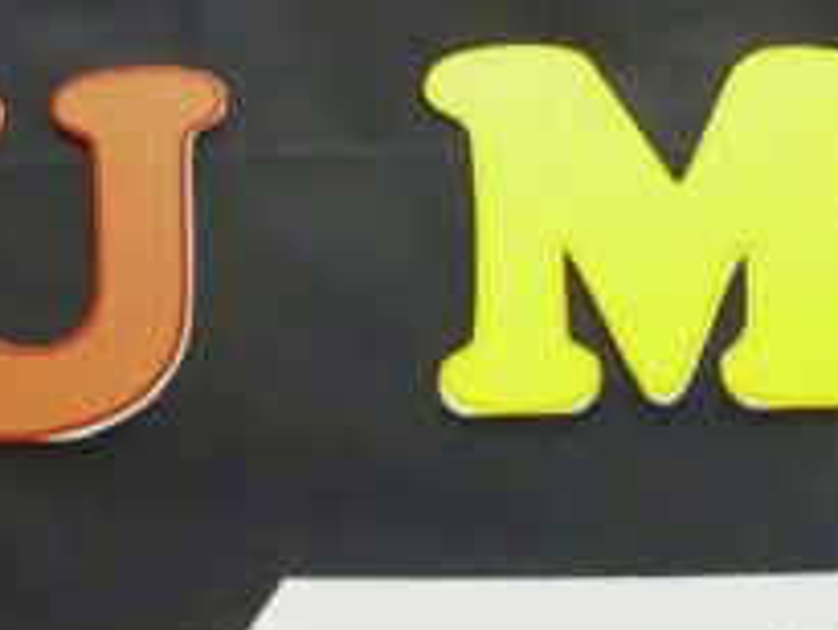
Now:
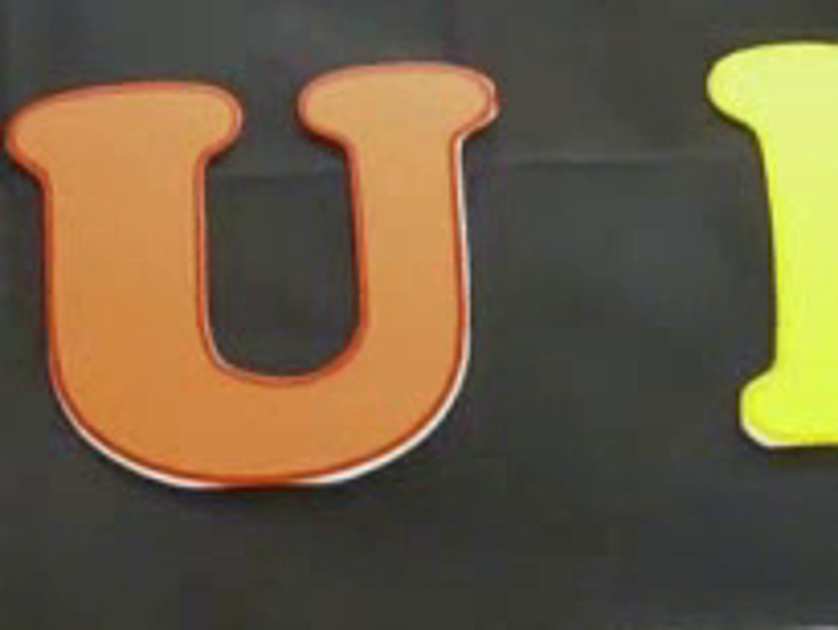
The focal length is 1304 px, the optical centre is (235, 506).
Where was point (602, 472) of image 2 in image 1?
[315, 436]
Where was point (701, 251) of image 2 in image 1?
[409, 236]
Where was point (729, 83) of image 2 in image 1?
[445, 83]
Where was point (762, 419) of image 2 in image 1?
[458, 390]
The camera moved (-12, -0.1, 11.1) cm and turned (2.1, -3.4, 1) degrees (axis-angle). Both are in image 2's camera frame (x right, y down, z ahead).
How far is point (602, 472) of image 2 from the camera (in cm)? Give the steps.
Same point in image 1: (315, 436)
Lens distortion: too large to triangulate
Depth by eye ≈ 75.4 cm
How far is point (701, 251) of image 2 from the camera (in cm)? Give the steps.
Same point in image 1: (409, 236)
Lens distortion: too large to triangulate
Depth by eye ≈ 74.0 cm
